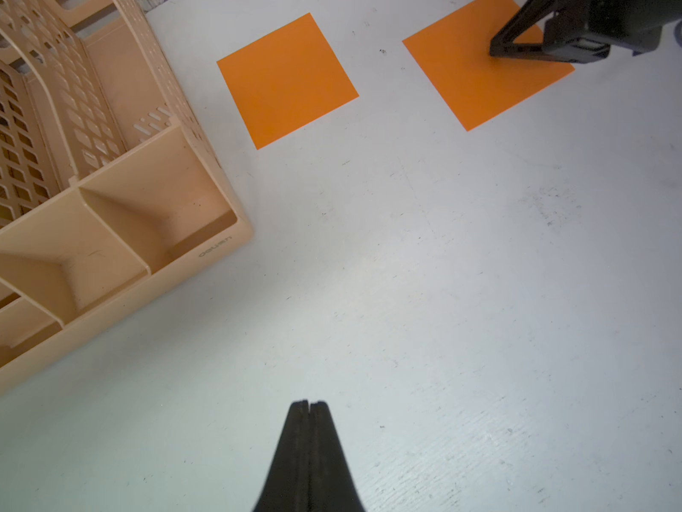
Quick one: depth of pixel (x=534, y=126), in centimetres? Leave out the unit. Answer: 29
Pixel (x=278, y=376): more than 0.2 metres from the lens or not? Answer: yep
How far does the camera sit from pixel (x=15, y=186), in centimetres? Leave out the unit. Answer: 22
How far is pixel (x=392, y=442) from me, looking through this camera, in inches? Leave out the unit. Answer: 9
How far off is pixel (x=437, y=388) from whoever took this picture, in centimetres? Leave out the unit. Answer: 25
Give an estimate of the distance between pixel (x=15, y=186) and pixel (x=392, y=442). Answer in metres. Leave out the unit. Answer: 0.38
